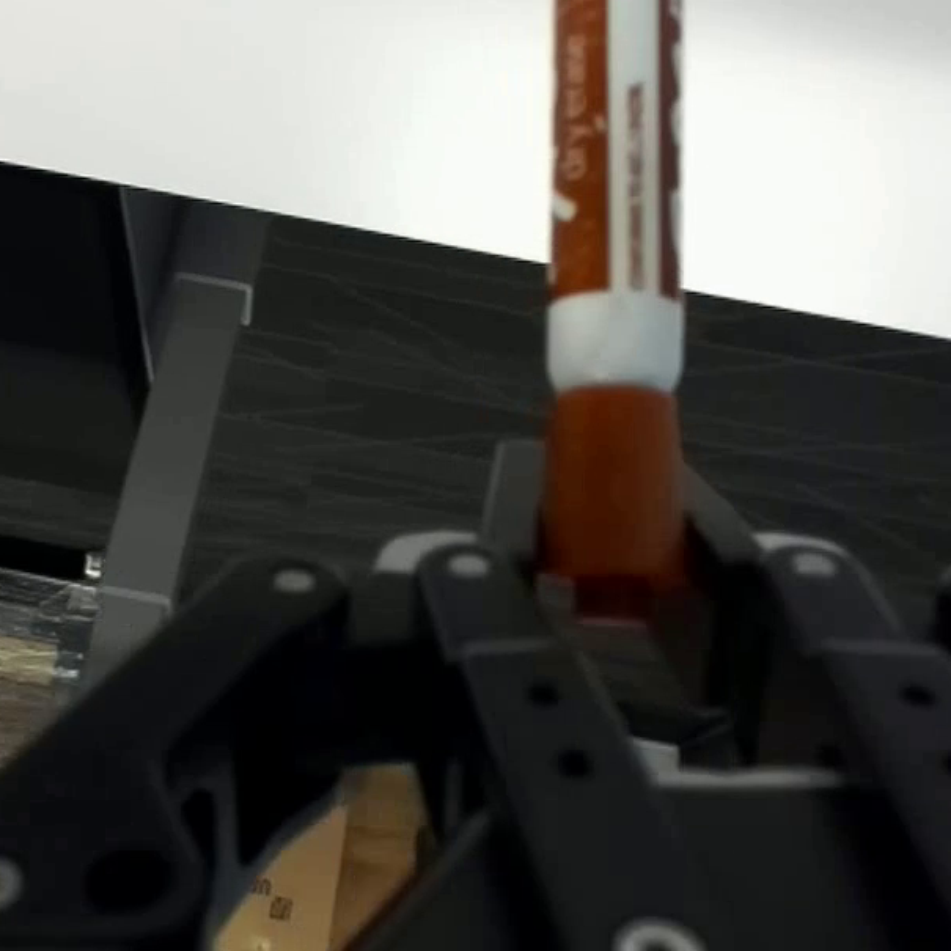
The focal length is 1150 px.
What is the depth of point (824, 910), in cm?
8.3
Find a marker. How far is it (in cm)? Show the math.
Location: (620, 71)
Opposite edges: (550, 219), (679, 220)
Size in pixels = √((679 - 550)² + (220 - 219)²) = 129 px
Physical size ≈ 1.7 cm
Depth = focal length · physical size / size in pixels = 1150 · 1.7 / 129 = 15.2 cm
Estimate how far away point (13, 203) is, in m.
0.801
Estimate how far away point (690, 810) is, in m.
0.093
